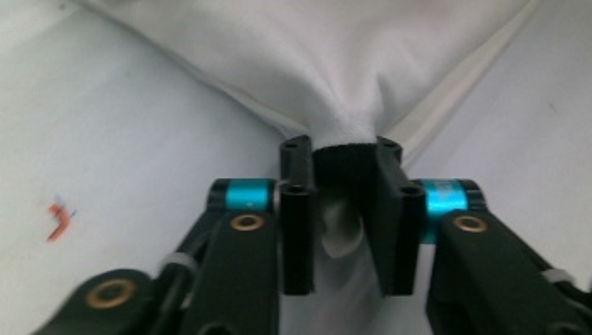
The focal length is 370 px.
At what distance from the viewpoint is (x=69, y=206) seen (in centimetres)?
11.2

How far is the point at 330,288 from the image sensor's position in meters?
0.100

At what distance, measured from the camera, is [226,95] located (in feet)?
0.402

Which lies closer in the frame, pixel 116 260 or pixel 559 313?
pixel 559 313

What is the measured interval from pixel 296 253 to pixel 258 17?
0.076 metres

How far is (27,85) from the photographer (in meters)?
0.133

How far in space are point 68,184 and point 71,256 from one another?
0.024 meters

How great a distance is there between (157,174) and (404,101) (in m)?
0.081

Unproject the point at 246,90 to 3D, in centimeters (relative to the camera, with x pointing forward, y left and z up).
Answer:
(11.6, 1.6, 2.5)

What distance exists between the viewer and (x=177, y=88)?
131 mm

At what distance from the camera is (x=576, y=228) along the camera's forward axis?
10.6cm

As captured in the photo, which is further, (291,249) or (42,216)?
(42,216)

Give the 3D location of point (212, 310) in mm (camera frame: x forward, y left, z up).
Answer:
(49, 11, -19)

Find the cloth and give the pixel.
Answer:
(328, 44)

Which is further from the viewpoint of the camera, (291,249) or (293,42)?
(293,42)

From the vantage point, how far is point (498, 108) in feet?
0.413

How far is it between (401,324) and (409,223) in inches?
1.48

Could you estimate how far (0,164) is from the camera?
118 millimetres
